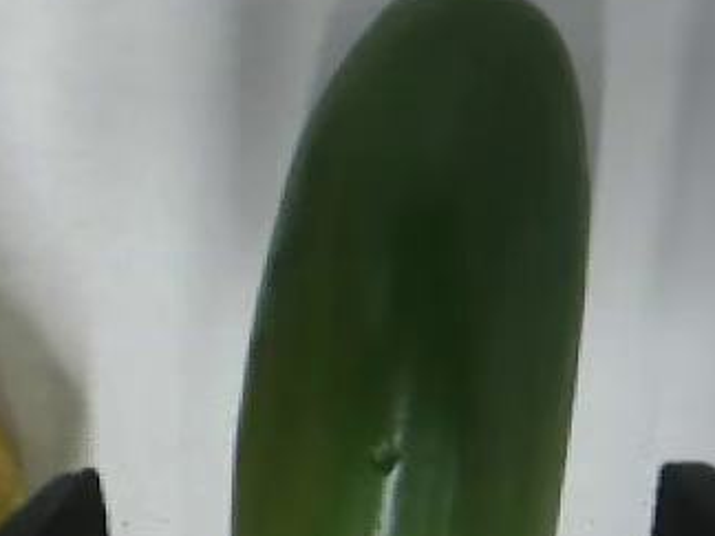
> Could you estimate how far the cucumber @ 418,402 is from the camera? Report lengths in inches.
5.2 in.
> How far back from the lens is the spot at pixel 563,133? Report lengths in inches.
5.7 in.
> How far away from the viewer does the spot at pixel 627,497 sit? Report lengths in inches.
6.9 in.
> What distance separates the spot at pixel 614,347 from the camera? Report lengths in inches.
6.7 in.
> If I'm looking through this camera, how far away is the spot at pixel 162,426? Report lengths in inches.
7.3 in.
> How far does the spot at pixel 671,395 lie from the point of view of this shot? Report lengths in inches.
6.7 in.
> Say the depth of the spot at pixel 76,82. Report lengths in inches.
6.8 in.
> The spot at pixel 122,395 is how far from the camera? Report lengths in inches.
7.3 in.
